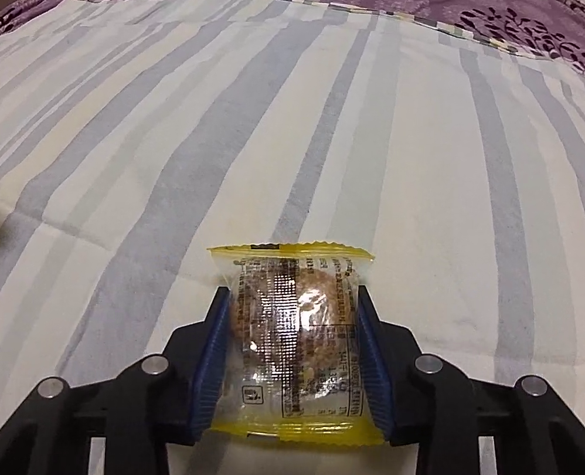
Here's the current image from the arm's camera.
What is the direct line distance between point [351, 362] and point [333, 165]?
A) 2.1 inches
B) 4.0 inches
C) 7.7 inches
D) 1.1 inches
B)
What is the direct line distance between point [377, 58] and point [580, 48]?
A) 35.1 inches
B) 21.5 inches
B)
What is the direct line distance between point [193, 177] and point [145, 110]?
A) 6.5 inches
B) 3.1 inches
B)
Which one is less deep in the scene, point [145, 110] or point [193, 177]?
A) point [193, 177]
B) point [145, 110]
A)
What is the distance between the camera and point [333, 165]?
A) 6.9 inches
B) 27.1 inches
C) 3.5 inches
D) 13.6 inches
A)
Is point [377, 58] nearer the camera than point [580, 48], or is it the reverse?
A) point [580, 48]
B) point [377, 58]
B)
Please report the distance between the lens and point [239, 312].
A) 2.1 inches
B) 8.5 inches
C) 4.2 inches
C)
